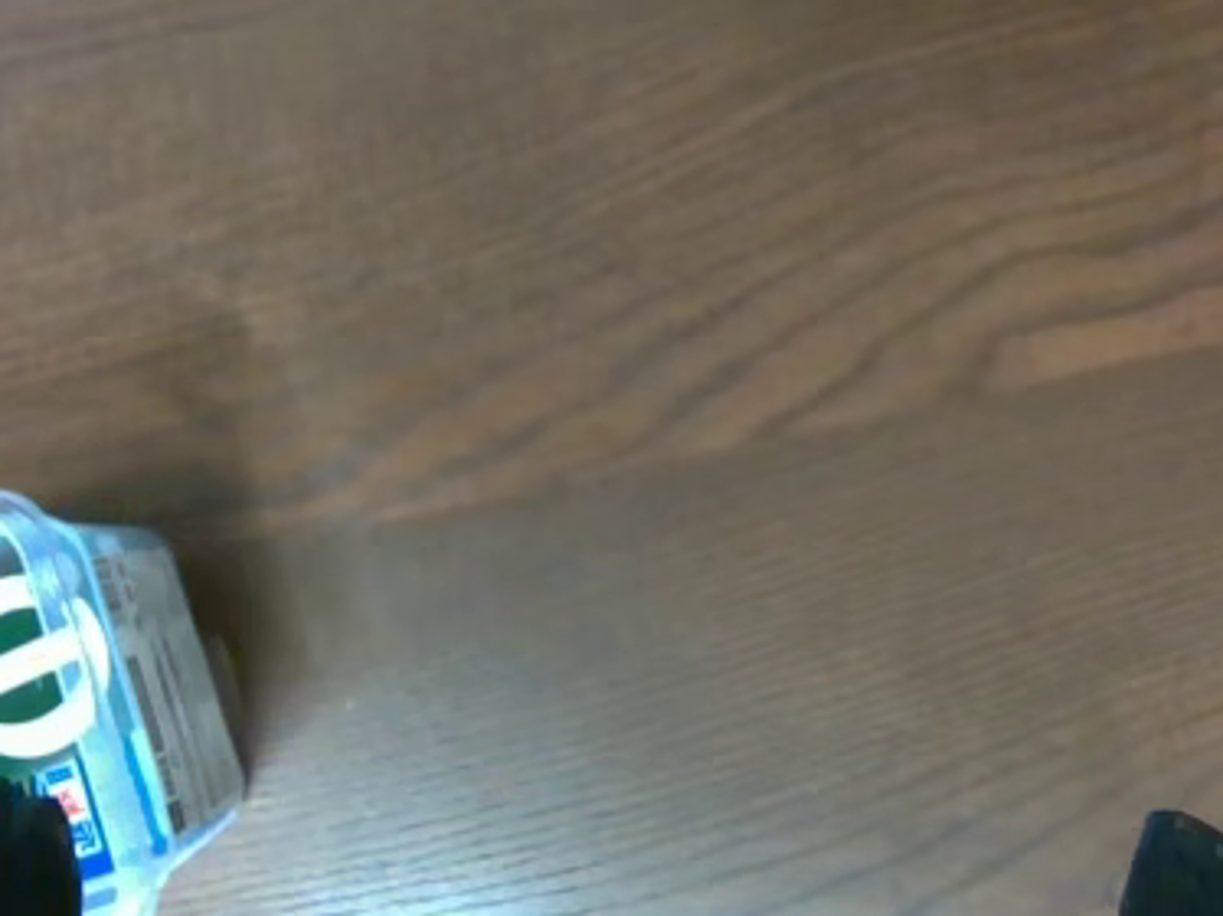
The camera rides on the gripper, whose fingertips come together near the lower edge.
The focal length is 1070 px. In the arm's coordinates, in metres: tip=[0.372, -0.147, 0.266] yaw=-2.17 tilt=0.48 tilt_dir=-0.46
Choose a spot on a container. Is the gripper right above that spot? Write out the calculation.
Container: pixel (89, 734)
Going straight down, the gripper lands at: (657, 638)
Gap right in the picture ≈ -0.157 m
Gap up in the picture ≈ -0.022 m
Picture right, in the arm's axes = (cos(yaw), sin(yaw)) = (cos(-2.17), sin(-2.17)) = (-0.564, -0.826)
Picture up, in the arm's axes = (-sin(yaw), cos(yaw)) = (0.826, -0.564)
Move = gap right * picture right + gap up * picture up = -0.157 * (-0.564, -0.826) + (-0.022) * (0.826, -0.564) = (0.070, 0.142) m
Goal = tip + move = (0.372, -0.147) + (0.070, 0.142) = (0.442, -0.005) m
Length of the move = sqrt(0.070^2 + 0.142^2) = 0.158 m
Lined up (within 0.02 m)? 0.158 >= 0.02, so no
